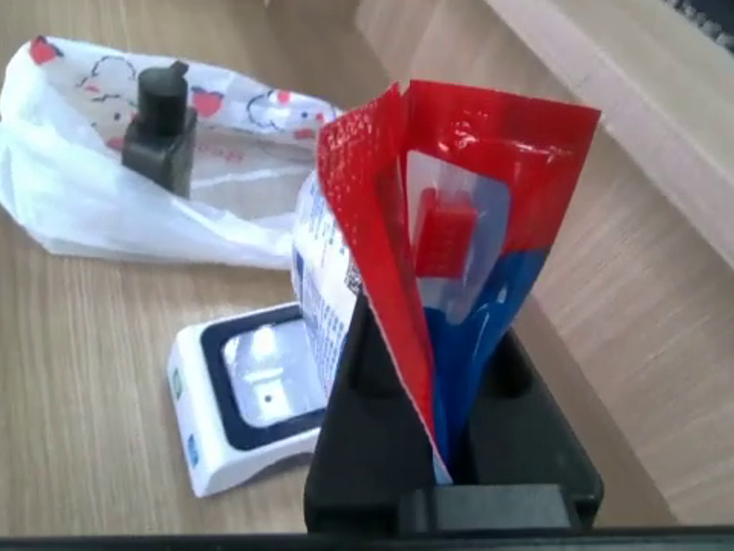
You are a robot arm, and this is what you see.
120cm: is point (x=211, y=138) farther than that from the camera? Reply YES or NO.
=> NO
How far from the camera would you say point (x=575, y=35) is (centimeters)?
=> Looks like 26.7cm.
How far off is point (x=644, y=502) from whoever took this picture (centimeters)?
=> About 41.3cm from the camera.
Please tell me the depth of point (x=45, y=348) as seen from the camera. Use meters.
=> It's 0.328m away.
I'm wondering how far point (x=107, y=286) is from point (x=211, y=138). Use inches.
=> About 7.3in apart.
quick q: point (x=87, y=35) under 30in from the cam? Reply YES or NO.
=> YES
